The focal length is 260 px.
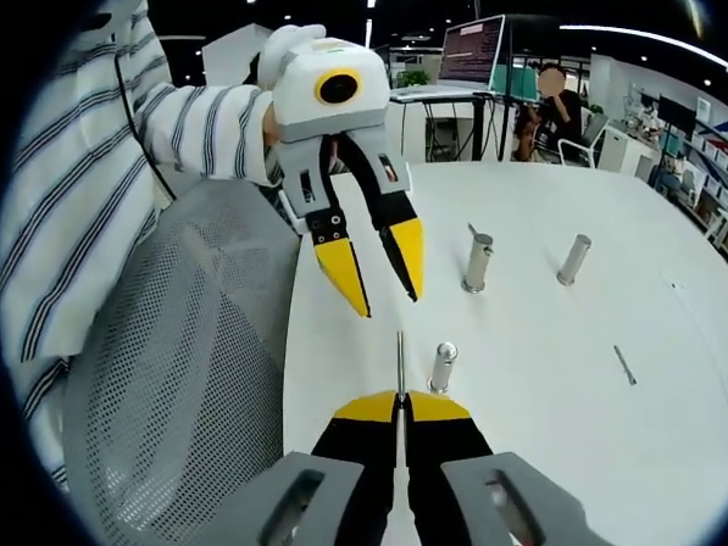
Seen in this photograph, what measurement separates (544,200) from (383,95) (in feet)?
1.359

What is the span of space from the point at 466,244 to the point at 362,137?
0.213 m

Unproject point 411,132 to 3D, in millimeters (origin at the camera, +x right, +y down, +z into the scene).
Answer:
(344, -1089, 1754)

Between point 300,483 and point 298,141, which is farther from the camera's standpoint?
point 298,141

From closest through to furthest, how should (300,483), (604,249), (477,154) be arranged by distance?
1. (300,483)
2. (604,249)
3. (477,154)

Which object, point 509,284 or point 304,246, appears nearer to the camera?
point 509,284

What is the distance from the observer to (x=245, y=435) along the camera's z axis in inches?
7.45

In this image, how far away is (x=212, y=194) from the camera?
26.7 cm

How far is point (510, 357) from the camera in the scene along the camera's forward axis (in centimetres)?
19.5

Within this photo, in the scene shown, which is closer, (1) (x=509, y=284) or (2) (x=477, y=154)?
(1) (x=509, y=284)

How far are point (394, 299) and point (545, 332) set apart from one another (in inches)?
6.38

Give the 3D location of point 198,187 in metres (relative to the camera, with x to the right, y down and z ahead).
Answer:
(-0.200, -0.102, 0.249)

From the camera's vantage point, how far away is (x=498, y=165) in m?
0.524

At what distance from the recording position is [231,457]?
16.2 centimetres

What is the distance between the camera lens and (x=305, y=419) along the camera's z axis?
0.183m

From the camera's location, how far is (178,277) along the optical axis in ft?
0.676

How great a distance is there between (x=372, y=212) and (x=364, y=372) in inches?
5.26

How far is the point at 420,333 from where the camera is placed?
0.759 feet

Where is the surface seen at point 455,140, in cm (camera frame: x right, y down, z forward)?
(84.4, -127.3, 211.8)

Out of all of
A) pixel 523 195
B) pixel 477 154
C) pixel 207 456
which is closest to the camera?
pixel 207 456

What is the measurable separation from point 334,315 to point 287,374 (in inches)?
3.10

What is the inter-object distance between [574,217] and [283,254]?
1.614ft

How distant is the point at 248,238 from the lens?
304mm
